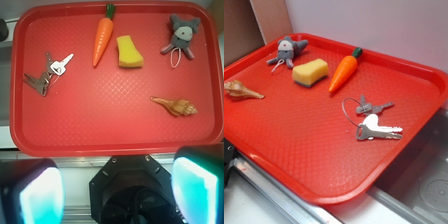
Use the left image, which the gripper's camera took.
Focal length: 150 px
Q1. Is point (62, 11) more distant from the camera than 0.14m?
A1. yes

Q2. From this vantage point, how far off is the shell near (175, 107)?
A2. Depth: 27.6cm.

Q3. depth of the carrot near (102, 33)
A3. 29.1cm or so.

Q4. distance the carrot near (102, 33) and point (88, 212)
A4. Straight line: 34.3cm.

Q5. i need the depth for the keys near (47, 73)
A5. Close to 30.9cm.

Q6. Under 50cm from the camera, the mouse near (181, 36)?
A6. yes

